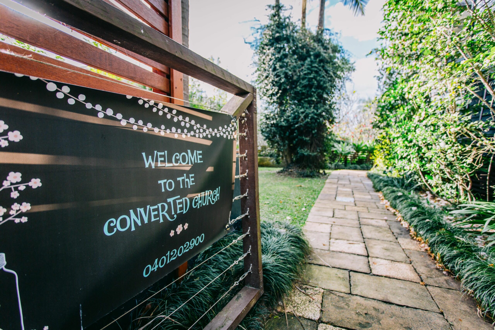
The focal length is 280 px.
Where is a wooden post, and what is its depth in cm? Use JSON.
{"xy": [254, 194], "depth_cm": 147.7}
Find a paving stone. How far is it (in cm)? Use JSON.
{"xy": [392, 291], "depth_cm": 166.2}
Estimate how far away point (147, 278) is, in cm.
95.2
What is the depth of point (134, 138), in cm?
87.6
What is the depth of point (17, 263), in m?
0.680
